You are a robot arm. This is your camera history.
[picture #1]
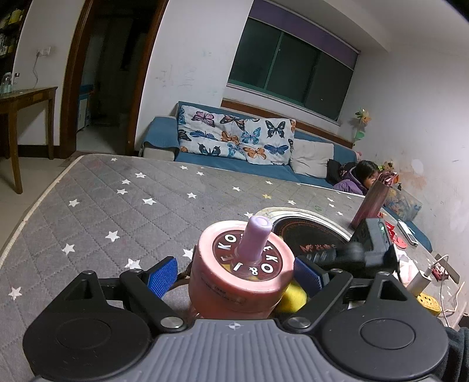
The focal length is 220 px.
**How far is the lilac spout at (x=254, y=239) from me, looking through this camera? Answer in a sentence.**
The lilac spout at (x=254, y=239) sits about 0.15 m away.

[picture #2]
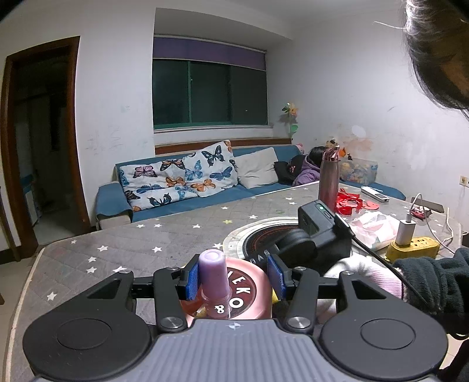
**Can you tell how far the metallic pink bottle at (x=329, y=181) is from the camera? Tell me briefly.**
Roughly 0.59 m from the viewpoint.

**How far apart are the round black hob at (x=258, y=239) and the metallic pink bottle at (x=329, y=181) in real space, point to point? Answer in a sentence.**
I'd say 0.27 m.

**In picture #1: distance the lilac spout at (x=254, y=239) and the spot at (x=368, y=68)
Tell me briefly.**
Approximately 3.68 m.

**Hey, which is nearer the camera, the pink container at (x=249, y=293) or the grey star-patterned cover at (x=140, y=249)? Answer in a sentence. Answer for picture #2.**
The closer one is the pink container.

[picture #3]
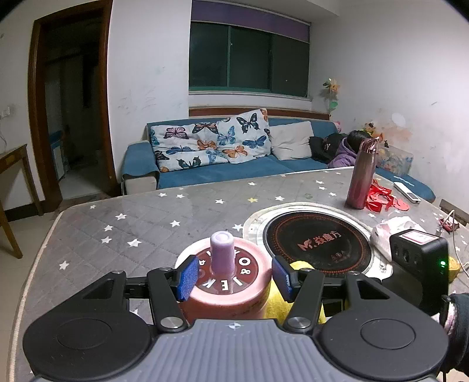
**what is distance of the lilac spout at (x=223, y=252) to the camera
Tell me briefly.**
0.15 m, roughly.

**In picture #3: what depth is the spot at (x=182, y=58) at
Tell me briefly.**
Roughly 1.66 m.

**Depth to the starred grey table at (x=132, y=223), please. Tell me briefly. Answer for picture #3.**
Roughly 0.45 m.

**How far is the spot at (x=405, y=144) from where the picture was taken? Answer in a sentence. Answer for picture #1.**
The spot at (x=405, y=144) sits about 2.00 m away.

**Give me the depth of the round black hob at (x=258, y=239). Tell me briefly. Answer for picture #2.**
Close to 0.51 m.

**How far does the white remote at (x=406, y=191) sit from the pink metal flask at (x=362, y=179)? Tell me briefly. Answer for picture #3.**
Around 0.34 m.

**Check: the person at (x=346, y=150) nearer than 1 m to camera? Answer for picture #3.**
no

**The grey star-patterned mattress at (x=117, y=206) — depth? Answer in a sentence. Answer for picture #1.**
I'd estimate 0.38 m.

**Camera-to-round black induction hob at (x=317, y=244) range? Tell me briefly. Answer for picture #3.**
About 0.42 m from the camera.

